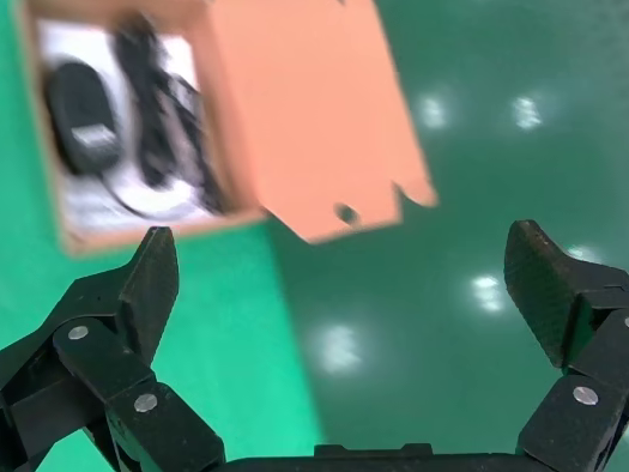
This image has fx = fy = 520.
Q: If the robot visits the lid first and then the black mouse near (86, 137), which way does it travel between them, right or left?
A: left
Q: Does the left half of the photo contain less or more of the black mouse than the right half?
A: more
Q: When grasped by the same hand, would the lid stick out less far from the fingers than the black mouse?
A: no
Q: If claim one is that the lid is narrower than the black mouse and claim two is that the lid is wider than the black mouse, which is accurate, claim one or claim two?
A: claim two
